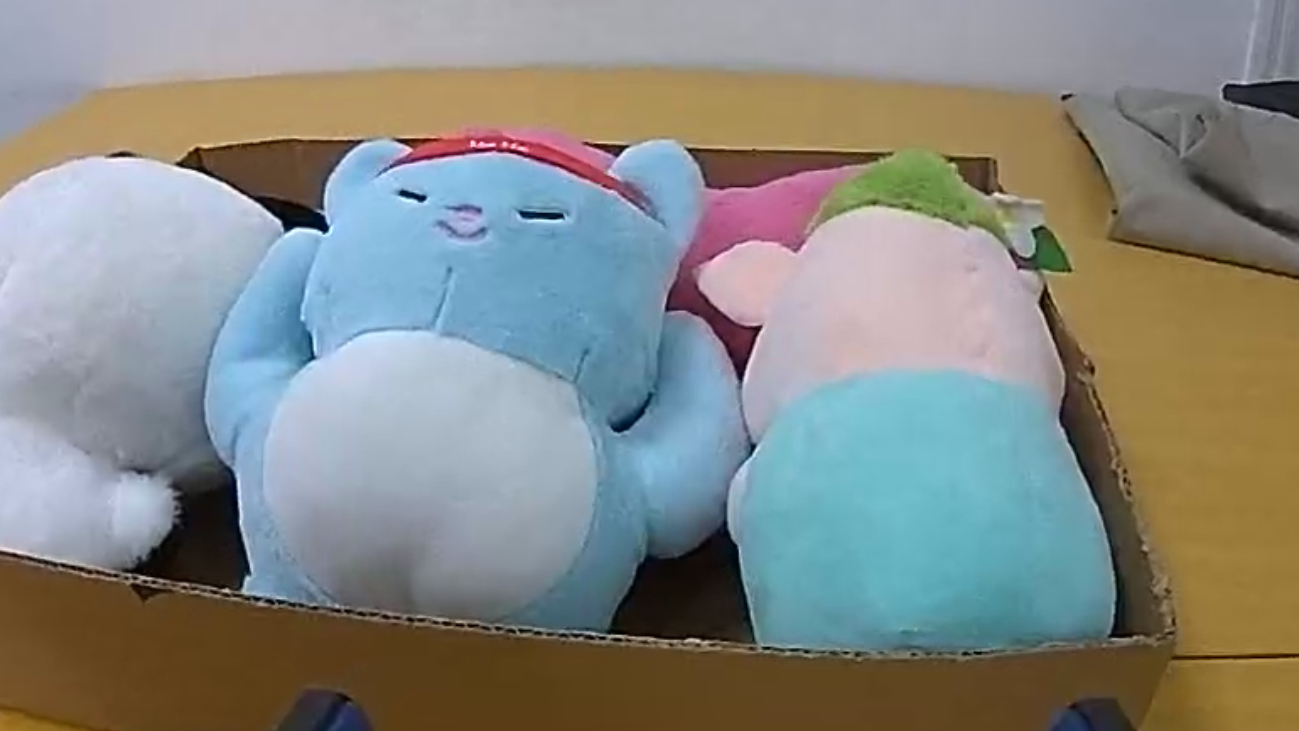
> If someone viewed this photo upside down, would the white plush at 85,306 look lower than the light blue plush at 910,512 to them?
Yes.
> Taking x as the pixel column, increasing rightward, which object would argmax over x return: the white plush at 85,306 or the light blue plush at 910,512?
The light blue plush.
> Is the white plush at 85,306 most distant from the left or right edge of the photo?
Right.
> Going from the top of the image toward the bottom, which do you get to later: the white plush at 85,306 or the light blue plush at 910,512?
The light blue plush.
